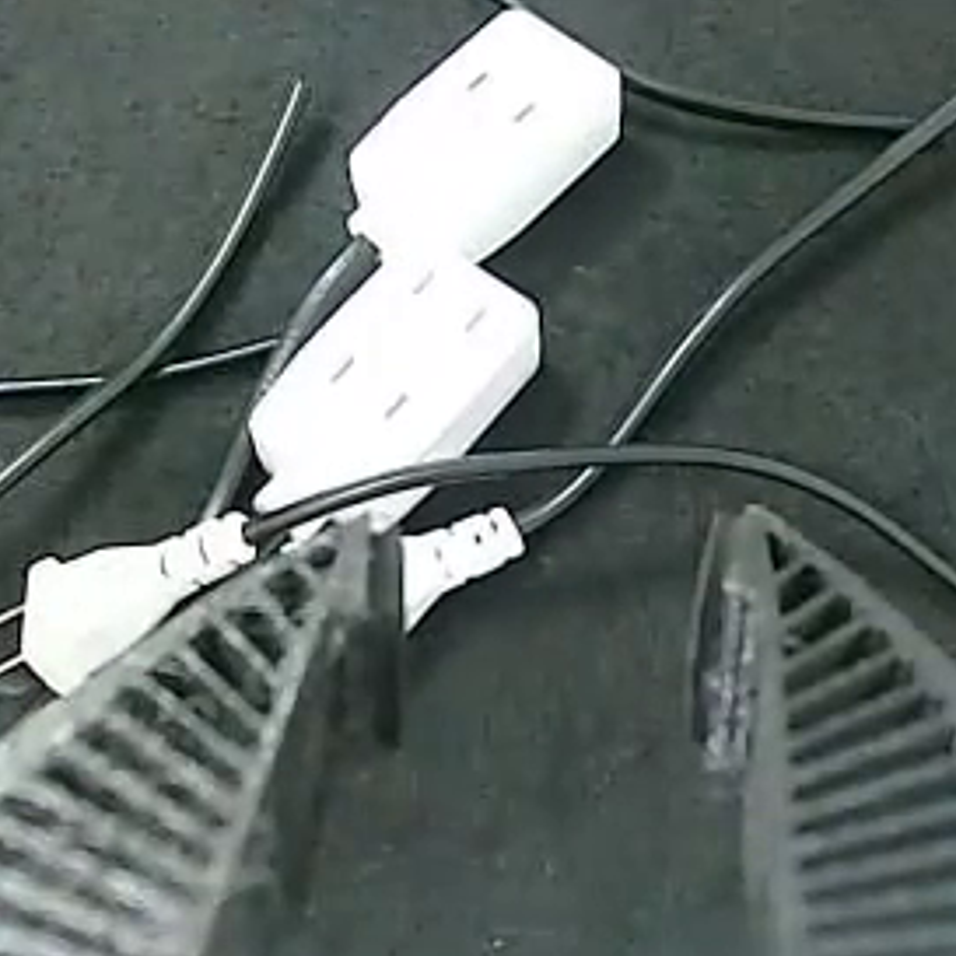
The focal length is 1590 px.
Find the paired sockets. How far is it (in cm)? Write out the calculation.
Position in the image: (478, 131)
Edge pixels: (374, 242), (588, 50)
Apparent size = √((588 - 374)² + (242 - 50)²) = 288 px
Real size ≈ 5.4 cm
Distance from the camera = focal length · real size / apparent size = 1590 · 5.4 / 288 = 29.8 cm
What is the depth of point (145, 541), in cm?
27.7
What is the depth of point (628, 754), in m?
0.251
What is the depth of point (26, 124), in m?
0.324
